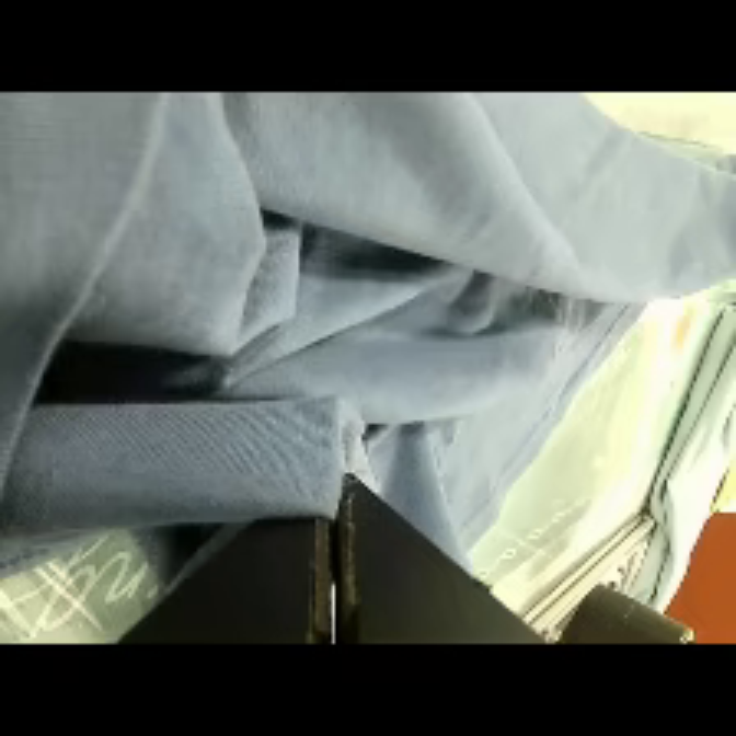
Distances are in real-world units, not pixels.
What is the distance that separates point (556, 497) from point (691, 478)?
0.289 meters

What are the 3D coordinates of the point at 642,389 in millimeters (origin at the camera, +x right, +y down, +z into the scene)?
(221, 6, 582)

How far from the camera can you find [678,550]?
73.5 cm

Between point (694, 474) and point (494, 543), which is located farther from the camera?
point (694, 474)

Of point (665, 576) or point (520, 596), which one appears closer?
point (520, 596)

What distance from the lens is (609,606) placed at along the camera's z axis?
0.587 meters

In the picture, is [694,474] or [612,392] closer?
[612,392]

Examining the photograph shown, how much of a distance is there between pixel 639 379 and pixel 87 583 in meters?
0.456

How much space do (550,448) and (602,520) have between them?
0.624ft

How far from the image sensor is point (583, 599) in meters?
0.591

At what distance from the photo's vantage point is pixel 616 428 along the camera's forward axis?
22.22 inches

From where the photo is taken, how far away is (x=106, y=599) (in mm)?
221

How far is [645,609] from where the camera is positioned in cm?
58.7

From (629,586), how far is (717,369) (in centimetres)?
21.0

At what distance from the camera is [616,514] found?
64.9cm

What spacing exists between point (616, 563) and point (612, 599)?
0.070m

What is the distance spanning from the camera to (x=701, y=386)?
0.704 meters

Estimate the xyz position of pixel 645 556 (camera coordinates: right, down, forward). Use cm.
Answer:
(28.2, 16.4, 73.4)

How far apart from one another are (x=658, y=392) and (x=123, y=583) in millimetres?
508

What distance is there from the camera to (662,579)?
29.27 inches

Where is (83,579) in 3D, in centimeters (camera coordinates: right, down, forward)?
(-6.9, 5.3, 21.1)
